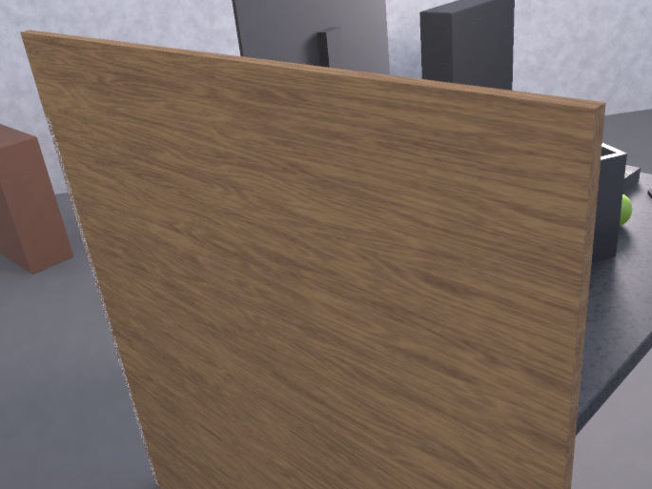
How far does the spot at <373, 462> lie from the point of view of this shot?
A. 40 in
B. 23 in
A
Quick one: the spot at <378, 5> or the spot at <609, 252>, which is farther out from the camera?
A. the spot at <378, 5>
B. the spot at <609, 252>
A
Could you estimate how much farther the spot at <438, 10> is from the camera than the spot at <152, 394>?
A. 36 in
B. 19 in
A
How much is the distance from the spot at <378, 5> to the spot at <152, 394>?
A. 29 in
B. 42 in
B
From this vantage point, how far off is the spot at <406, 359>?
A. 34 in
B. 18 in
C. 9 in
A
